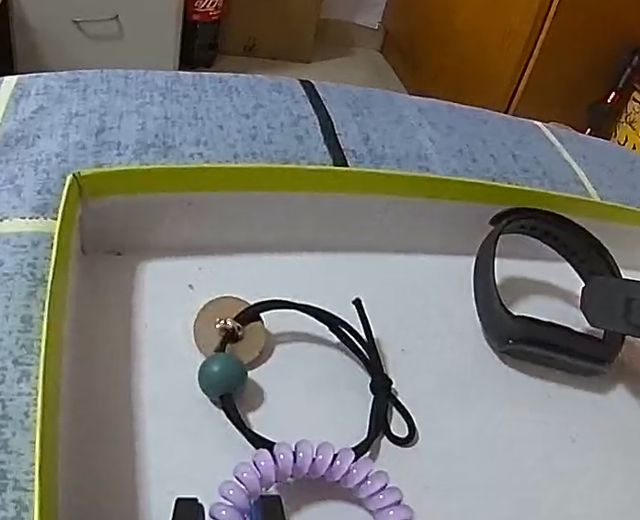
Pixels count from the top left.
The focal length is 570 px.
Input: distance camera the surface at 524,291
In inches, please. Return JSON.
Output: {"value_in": 8.5}
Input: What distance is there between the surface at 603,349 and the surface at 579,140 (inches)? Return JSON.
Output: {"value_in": 8.5}
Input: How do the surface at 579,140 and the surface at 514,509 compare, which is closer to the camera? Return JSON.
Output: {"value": "surface at 514,509"}
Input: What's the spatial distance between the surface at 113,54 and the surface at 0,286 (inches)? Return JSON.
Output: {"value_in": 46.2}
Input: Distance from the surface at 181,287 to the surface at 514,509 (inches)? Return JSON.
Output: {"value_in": 4.8}
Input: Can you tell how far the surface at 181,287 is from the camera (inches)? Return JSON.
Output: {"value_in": 6.9}
